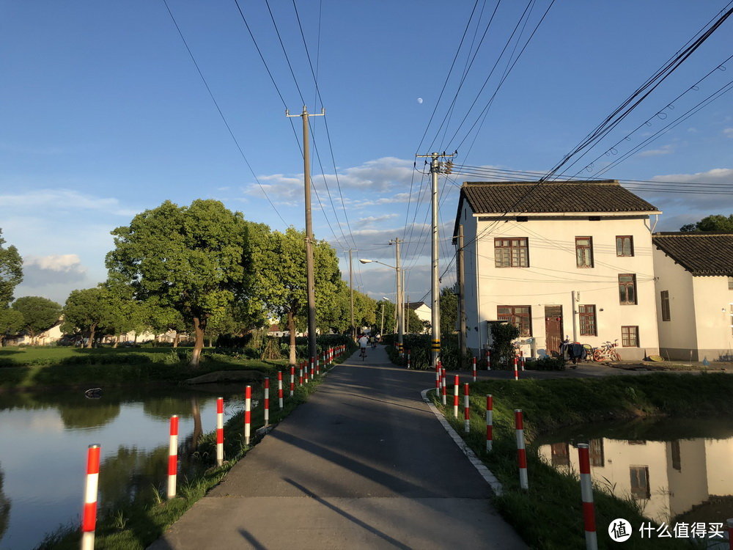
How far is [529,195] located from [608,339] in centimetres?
967

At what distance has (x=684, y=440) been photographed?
13219 mm

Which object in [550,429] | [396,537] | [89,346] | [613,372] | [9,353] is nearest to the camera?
[396,537]

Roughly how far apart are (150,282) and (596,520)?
25.3 meters

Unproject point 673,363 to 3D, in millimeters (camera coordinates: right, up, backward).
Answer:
(16209, -4656, -27531)

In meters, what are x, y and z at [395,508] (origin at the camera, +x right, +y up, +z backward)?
(0.32, -2.55, -5.70)

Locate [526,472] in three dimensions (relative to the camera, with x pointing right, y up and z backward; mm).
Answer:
(2054, -2534, -6699)

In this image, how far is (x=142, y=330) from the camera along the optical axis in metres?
69.4

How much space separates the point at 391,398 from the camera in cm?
1502

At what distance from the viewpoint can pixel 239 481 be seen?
268 inches

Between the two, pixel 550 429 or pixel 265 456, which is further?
pixel 550 429

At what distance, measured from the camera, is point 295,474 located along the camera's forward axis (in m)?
7.09

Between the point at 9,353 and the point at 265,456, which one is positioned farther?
the point at 9,353

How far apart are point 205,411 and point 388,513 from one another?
1423 cm

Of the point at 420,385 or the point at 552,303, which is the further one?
the point at 552,303

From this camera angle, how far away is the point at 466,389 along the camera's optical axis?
33.8 ft

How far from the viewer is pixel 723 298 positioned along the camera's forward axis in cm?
2817

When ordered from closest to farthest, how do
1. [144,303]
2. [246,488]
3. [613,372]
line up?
[246,488], [613,372], [144,303]

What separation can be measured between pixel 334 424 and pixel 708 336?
25.6 m

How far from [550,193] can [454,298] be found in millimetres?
30145

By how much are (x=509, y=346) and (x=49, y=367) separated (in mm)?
26321

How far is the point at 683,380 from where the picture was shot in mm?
18547

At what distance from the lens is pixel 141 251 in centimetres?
2694
